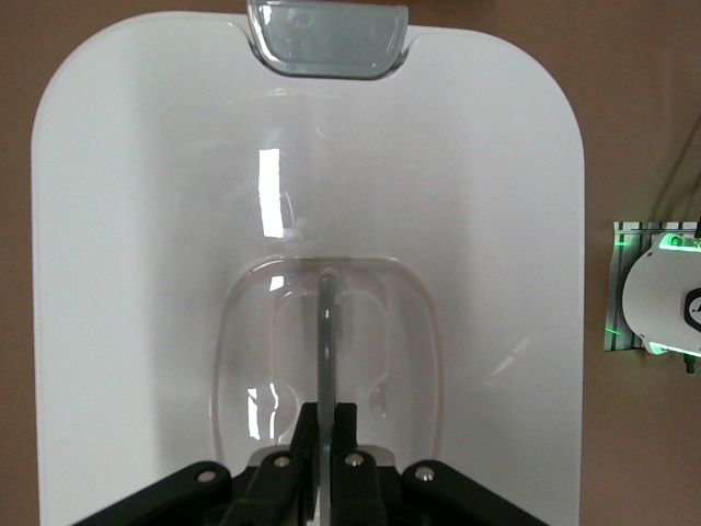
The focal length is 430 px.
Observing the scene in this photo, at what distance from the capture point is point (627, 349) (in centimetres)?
65.6

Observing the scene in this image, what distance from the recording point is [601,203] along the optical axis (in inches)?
24.14

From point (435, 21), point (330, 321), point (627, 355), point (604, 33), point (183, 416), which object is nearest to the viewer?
point (330, 321)

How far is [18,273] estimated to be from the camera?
418 mm

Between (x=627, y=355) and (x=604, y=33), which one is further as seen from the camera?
(x=627, y=355)

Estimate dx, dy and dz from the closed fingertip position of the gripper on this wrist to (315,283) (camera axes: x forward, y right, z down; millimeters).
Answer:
(30, -7, -55)

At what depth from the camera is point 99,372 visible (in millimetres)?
171

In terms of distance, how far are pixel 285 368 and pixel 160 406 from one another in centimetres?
5.5

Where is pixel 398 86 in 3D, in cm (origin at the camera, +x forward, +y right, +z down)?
(18.0, 1.9, -7.7)

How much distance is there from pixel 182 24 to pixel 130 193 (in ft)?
0.228

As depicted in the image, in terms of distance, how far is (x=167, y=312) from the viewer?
0.610 ft

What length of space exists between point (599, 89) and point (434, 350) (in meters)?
0.566

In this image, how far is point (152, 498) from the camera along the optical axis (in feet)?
0.329

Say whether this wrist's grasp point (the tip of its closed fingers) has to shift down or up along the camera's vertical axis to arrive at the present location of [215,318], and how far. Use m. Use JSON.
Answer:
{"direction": "up", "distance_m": 0.039}

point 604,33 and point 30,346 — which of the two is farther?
point 604,33

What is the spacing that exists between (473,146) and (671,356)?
0.710 metres

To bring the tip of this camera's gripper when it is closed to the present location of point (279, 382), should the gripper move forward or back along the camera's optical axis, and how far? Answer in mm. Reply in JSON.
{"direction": "forward", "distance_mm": 30}

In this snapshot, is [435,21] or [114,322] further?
[435,21]

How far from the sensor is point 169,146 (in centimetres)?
17.7

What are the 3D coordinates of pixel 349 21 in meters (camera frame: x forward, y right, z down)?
(0.174, -0.002, -0.102)

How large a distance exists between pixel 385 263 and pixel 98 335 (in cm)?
12.5

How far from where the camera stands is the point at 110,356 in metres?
0.174

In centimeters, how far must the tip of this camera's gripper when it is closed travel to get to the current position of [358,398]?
3.5

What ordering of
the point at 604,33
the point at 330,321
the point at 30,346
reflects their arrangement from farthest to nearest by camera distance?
the point at 604,33, the point at 30,346, the point at 330,321

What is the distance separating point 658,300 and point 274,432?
0.592 metres

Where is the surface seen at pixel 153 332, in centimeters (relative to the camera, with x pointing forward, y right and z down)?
(18.4, -8.7, 2.8)

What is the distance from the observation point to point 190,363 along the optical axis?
0.189 m
